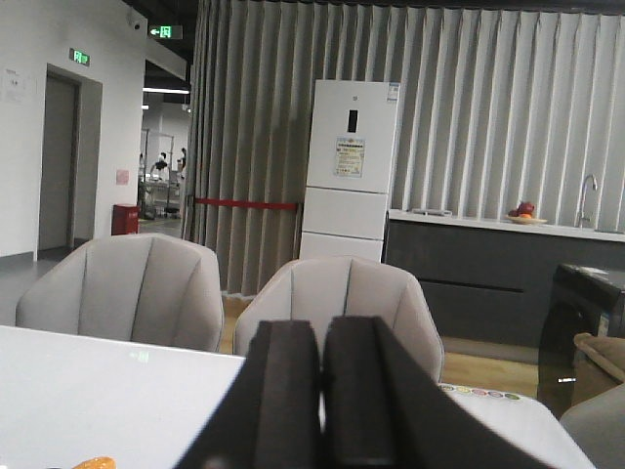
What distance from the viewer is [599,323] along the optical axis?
165.6 centimetres

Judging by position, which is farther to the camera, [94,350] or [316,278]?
[316,278]

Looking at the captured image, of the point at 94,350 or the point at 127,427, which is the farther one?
the point at 94,350

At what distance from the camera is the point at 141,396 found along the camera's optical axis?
0.732 meters

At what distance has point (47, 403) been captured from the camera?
0.686 metres

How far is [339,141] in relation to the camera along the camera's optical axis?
325.3 cm

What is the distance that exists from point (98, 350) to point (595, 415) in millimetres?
835

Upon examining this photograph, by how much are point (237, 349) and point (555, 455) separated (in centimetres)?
67.4

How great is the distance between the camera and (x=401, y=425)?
68 millimetres

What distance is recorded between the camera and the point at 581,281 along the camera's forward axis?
1.868m

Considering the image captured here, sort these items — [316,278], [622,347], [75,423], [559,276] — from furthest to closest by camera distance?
[559,276], [622,347], [316,278], [75,423]

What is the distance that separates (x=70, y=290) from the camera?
46.91 inches

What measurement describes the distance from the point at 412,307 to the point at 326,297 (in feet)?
0.718

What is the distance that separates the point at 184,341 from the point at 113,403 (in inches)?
17.88

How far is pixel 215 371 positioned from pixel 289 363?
2.648 feet

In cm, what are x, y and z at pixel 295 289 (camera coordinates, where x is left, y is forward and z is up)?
(3.6, 120.4, -16.7)

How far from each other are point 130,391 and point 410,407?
768mm

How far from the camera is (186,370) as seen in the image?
835mm

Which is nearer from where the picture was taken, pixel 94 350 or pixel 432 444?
pixel 432 444

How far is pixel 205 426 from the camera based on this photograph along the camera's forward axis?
0.070 meters

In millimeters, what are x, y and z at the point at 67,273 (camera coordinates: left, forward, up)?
(595, 1193, -123)

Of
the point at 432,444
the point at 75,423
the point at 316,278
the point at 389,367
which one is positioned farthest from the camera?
the point at 316,278

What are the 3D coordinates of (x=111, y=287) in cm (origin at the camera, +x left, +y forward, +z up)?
(50.5, 123.6, -16.5)
